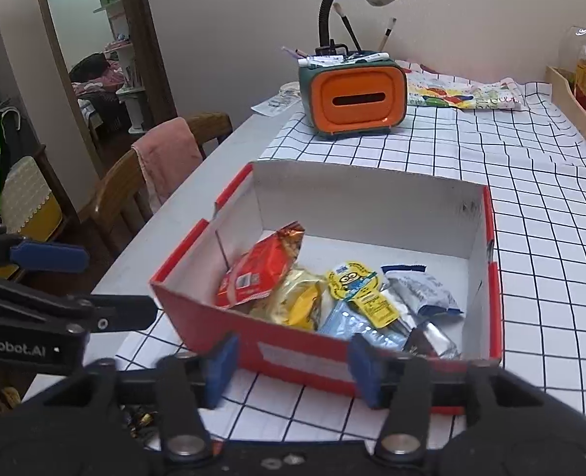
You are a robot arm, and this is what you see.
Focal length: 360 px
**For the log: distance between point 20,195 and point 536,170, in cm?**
201.6

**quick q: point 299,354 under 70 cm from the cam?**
yep

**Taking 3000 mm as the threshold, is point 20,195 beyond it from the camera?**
nope

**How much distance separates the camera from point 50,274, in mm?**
1606

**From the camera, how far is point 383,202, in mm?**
408

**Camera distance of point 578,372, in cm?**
27.0

